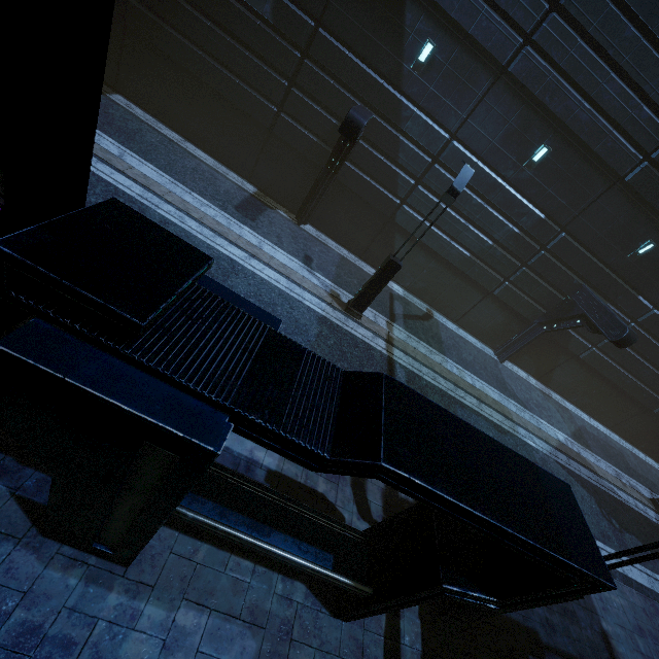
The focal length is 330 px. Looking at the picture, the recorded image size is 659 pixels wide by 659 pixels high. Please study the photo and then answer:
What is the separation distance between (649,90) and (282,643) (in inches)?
688

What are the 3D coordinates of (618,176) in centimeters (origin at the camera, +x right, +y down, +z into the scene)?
(1067, -565, 1217)

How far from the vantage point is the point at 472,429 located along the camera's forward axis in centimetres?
376

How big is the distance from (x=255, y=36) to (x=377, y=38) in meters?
4.18

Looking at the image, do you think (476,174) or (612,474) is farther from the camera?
(612,474)

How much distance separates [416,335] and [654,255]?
411 inches

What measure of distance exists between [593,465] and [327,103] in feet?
61.5

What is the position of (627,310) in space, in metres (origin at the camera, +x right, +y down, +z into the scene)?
(13.53, -0.86, 14.95)

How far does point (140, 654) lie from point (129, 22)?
17.3 m

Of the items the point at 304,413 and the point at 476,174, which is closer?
the point at 304,413

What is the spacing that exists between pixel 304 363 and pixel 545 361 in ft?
60.2

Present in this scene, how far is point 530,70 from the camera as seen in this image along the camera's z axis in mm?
10820

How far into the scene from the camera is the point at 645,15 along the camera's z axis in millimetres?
9758

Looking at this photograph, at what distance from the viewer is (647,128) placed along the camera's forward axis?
1122 cm

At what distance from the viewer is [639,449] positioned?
66.1 ft

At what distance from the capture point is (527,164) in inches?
492

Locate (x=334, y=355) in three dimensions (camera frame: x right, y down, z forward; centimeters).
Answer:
(14, 77, 960)

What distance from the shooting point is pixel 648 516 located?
14.3 metres

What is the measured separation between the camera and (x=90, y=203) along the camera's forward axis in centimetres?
824

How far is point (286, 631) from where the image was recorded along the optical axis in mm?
4742

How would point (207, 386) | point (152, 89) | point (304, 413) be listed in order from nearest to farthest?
point (207, 386)
point (304, 413)
point (152, 89)

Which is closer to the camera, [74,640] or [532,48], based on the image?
[74,640]

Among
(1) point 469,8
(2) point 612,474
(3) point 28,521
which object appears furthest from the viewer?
(2) point 612,474
